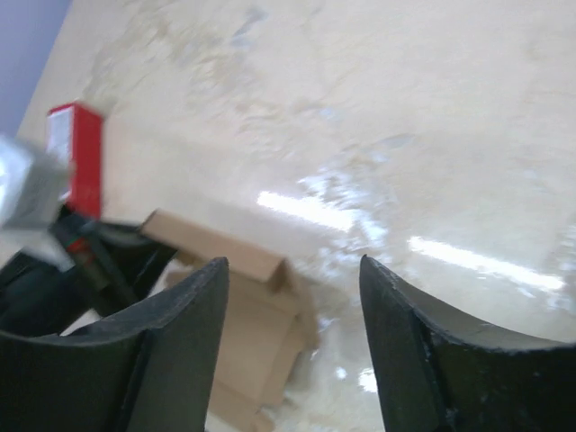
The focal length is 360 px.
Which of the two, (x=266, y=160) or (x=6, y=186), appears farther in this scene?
(x=266, y=160)

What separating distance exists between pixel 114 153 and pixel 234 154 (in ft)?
0.595

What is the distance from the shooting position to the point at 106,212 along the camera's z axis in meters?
0.447

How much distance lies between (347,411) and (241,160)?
0.271 m

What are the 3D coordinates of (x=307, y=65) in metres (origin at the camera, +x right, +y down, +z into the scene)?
(0.013, -0.172, 0.389)

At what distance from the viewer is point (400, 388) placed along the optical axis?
3.53 inches

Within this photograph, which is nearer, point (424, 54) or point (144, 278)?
point (144, 278)

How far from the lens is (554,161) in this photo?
0.290 meters

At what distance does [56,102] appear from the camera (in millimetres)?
524

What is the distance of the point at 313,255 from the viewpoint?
1.133 feet

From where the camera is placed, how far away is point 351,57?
1.221ft

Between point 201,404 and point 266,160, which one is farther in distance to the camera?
point 266,160

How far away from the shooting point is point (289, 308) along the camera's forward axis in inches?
13.46

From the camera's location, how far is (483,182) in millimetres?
306

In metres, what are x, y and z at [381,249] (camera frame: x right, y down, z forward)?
(0.079, 0.026, 0.325)

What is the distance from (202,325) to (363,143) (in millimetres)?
282

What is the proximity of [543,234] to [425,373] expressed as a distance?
27.4 cm
